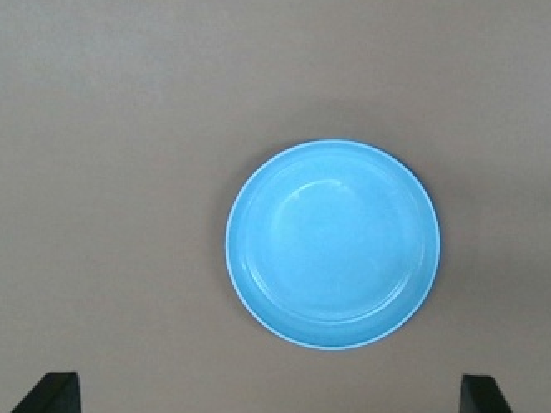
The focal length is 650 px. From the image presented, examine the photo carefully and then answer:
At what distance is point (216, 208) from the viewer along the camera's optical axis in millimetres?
627

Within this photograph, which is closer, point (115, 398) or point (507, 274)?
point (507, 274)

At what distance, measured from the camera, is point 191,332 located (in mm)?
649

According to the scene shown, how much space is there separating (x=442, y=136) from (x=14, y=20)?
42.0cm

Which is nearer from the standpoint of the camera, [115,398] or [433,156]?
[433,156]

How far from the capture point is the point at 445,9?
0.585 m

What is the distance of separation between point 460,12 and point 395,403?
0.388 m

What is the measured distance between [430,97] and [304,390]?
315mm

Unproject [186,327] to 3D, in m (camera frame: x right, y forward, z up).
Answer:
(-0.087, 0.648, -0.119)

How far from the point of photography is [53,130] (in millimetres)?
624

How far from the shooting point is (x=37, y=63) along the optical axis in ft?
2.014

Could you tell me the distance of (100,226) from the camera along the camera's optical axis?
0.636 metres

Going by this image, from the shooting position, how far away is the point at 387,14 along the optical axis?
0.589m

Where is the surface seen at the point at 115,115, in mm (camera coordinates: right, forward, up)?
(-152, 618, 87)

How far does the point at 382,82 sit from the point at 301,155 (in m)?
0.104

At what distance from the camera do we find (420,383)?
64.5cm

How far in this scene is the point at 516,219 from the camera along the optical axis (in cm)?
61.3

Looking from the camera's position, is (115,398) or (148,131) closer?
(148,131)

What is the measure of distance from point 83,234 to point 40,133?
0.106 metres

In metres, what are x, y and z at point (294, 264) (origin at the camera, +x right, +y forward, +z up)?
(0.019, 0.625, -0.055)

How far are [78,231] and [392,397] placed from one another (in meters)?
0.351
